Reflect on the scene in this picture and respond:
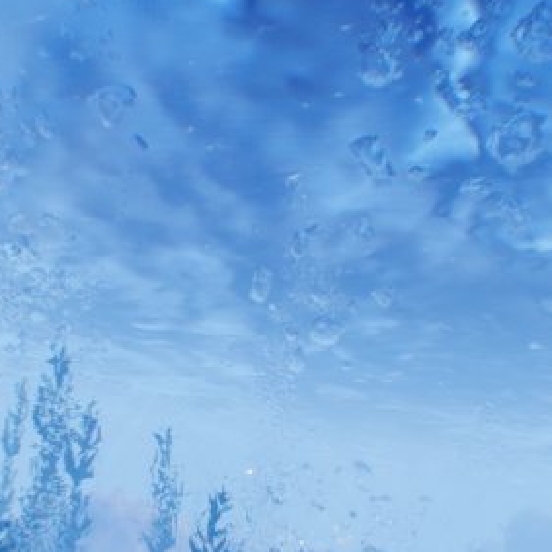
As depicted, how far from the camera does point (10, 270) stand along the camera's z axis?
71.0 ft

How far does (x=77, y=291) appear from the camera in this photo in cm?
2296

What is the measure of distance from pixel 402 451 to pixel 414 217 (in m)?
40.3

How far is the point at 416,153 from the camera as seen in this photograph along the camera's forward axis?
503 inches

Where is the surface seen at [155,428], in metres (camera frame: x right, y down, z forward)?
(-12.49, 15.70, 61.40)

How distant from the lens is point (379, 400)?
33.8 metres

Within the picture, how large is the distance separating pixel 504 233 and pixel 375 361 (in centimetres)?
1231

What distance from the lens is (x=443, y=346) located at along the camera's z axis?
2344cm

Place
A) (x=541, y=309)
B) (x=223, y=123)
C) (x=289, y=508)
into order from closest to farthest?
(x=223, y=123)
(x=541, y=309)
(x=289, y=508)

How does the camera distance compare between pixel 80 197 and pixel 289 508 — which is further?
pixel 289 508

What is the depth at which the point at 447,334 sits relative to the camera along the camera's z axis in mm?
22173

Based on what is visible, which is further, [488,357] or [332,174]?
[488,357]

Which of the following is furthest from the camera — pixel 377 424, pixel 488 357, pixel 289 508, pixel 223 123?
pixel 289 508

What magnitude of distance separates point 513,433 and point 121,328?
24230 millimetres

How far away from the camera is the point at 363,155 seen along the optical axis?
512 inches

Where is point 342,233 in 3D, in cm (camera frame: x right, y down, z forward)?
(152, -87, 1611)

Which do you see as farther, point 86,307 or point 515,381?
point 515,381

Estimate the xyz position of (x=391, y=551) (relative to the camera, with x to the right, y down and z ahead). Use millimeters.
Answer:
(11988, 28707, 62105)

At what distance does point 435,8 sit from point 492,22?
0.81 meters

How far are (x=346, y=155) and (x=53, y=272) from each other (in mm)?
12339

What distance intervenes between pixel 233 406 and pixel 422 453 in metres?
18.1

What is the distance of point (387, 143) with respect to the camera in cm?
1258

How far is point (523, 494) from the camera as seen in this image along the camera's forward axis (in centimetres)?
7050
